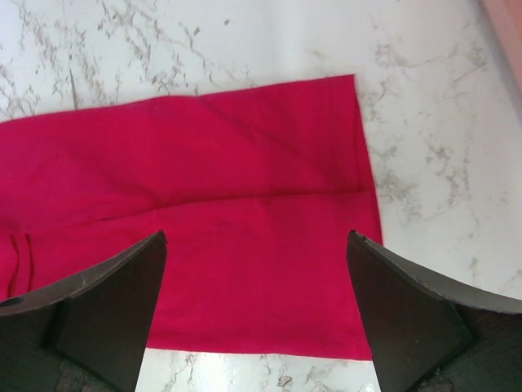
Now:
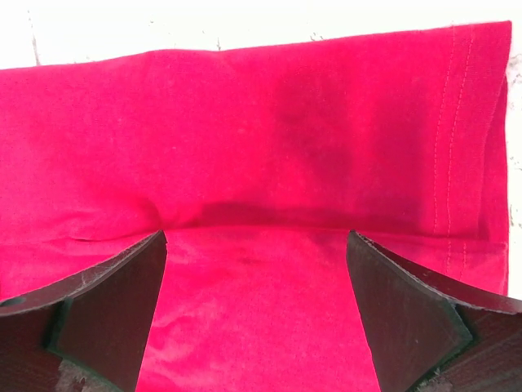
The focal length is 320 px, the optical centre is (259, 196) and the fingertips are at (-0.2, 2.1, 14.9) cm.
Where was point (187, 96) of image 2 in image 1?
[177, 123]
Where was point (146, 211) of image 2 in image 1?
[150, 197]
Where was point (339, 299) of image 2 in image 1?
[282, 245]
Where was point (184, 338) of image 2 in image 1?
[176, 289]
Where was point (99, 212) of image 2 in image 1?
[117, 199]
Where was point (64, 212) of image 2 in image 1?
[93, 201]
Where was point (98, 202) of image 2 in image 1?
[117, 193]
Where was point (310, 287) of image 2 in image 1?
[262, 239]
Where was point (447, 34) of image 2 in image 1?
[324, 82]
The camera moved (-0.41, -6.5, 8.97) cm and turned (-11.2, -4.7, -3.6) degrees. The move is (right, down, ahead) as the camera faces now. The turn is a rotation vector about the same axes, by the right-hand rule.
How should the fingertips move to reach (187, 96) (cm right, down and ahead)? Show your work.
In image 1: (177, 123)
Lens distortion: small
With the camera's turn undone = (177, 123) rotated by (11.2, 4.7, 3.6) degrees = (207, 51)
Shift in y = 51 - 96 = -45 px
Pixels from centre = 51 - 196 = -145 px
Depth = (focal length · move down - pixels from centre · move ahead) / shift = (320 · (-6.5) - (-145) · 8.97) / (-45) = (-2080 - (-1300.65)) / (-45) = -779.35 / (-45) = 17.3 cm
Right of the camera = (x - centre x) · depth / focal length = (187 - 259) · 17.3 / 320 = -3.9 cm
Down from the camera = (y - centre y) · depth / focal length = (96 - 196) · 17.3 / 320 = -5.4 cm
Offset = (right, down, depth) - fingertips = (-3.9, -5.4, 17.3) - (-0.2, 2.1, 14.9) = (-3.7, -7.5, 2.4) cm
Between the fingers? no
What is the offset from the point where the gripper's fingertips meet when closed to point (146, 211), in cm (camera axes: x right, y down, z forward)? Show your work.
In image 1: (150, 197)
Lens distortion: small
With the camera's turn undone = (150, 197) rotated by (11.2, 4.7, 3.6) degrees = (179, 128)
Shift in y = 128 - 211 = -83 px
Pixels from centre = 128 - 196 = -68 px
Depth = (focal length · move down - pixels from centre · move ahead) / shift = (320 · (-6.5) - (-68) · 8.97) / (-83) = (-2080 - (-609.96)) / (-83) = -1470.04 / (-83) = 17.7 cm
Right of the camera = (x - centre x) · depth / focal length = (146 - 259) · 17.7 / 320 = -6.3 cm
Down from the camera = (y - centre y) · depth / focal length = (211 - 196) · 17.7 / 320 = 0.8 cm
Offset = (right, down, depth) - fingertips = (-6.3, 0.8, 17.7) - (-0.2, 2.1, 14.9) = (-6.1, -1.3, 2.8) cm
Between the fingers? no
